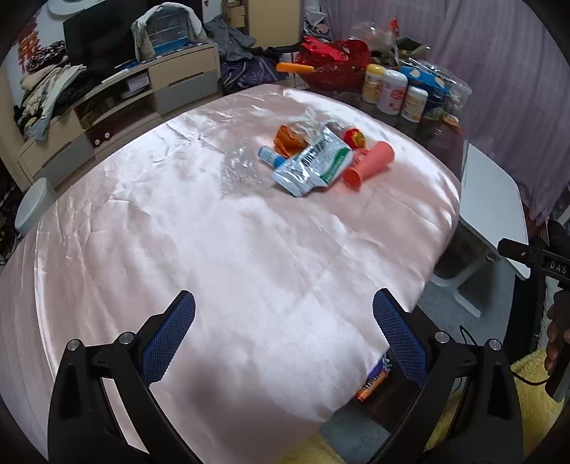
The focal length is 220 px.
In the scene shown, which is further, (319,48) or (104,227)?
(319,48)

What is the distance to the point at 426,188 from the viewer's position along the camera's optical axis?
0.264 meters

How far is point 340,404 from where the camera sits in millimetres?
127

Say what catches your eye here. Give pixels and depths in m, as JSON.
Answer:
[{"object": "pink cloth", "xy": [249, 250], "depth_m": 0.208}]

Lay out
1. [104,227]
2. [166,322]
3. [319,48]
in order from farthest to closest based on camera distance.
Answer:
[319,48] > [104,227] > [166,322]

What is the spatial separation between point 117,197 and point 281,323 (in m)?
0.286

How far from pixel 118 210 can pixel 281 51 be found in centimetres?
171.2

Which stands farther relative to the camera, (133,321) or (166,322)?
(133,321)

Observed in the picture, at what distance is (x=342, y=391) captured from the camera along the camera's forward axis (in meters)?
0.134

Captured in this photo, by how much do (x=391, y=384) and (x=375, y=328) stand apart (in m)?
0.425

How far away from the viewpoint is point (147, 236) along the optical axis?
214 millimetres

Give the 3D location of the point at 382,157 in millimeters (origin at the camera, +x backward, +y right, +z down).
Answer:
(-267, 131, -98)

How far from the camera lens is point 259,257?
20.4 centimetres

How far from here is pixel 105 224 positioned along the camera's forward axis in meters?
0.222

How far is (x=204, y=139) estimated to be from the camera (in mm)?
326

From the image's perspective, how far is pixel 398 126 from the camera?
0.396 metres

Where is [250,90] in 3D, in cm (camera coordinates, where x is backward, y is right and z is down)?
(-46.3, -8.8, -34.5)

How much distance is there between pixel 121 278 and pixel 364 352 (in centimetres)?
24.6
